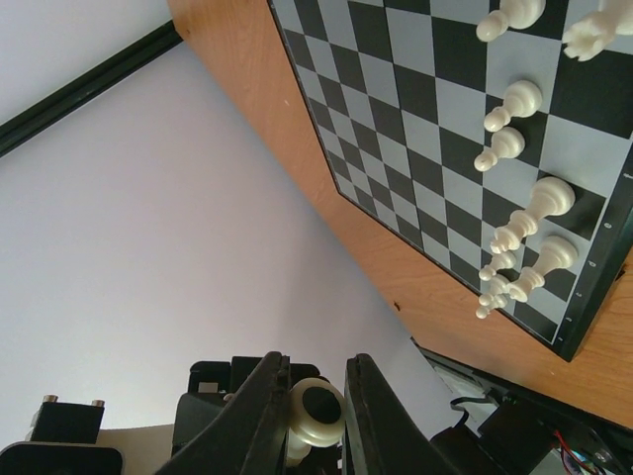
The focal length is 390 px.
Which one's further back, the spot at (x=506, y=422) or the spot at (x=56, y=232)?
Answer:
The spot at (x=56, y=232) is the more distant one.
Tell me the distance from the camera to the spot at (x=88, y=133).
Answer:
It's roughly 686 millimeters from the lens.
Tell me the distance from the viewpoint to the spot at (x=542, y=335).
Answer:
Approximately 285 millimeters.
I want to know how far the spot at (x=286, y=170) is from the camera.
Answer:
Somewhere near 669 millimeters.
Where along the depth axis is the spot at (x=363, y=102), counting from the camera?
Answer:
280 millimeters or so.
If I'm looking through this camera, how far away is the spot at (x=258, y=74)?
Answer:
I'd estimate 475 millimeters.
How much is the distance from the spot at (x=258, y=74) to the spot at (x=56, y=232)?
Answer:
The distance is about 462 millimeters.
